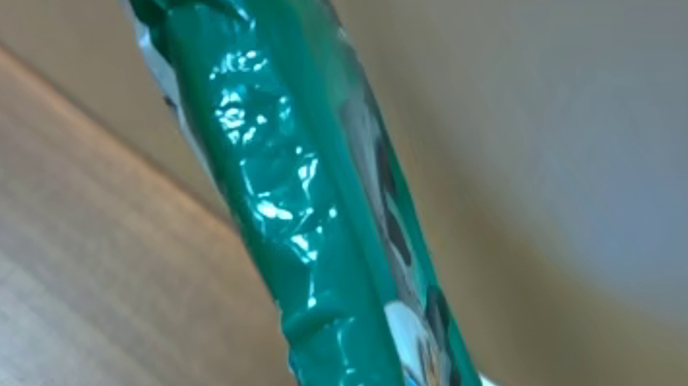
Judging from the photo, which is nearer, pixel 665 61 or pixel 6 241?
pixel 665 61

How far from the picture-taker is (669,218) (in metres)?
0.22

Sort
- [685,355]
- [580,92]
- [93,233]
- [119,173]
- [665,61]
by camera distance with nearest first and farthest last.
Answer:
[665,61] < [580,92] < [685,355] < [93,233] < [119,173]

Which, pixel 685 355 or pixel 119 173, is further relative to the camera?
pixel 119 173

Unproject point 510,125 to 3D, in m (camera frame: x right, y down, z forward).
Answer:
(0.065, -0.026, 0.240)

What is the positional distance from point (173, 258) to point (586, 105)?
237 millimetres

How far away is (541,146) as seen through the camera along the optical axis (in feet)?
0.78

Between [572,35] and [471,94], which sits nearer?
[572,35]

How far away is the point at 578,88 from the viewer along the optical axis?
216mm

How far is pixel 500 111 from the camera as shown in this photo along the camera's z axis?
0.24m

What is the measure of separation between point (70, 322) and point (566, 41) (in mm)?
260

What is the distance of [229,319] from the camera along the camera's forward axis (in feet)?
1.11

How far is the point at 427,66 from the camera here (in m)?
0.25

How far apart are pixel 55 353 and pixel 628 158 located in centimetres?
26.7

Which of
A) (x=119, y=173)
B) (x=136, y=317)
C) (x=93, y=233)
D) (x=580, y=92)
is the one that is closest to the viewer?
(x=580, y=92)

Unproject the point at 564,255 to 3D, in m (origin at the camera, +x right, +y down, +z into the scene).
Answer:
(0.092, 0.026, 0.252)

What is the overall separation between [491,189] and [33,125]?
0.941ft

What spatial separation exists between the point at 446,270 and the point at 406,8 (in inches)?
4.87

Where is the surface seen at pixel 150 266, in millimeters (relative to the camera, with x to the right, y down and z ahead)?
(-102, 40, 350)

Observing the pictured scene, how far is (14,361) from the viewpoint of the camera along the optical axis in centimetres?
29.9

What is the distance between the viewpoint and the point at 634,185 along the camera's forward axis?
219mm

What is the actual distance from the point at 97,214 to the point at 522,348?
24.2 cm

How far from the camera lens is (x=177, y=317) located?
1.092 ft
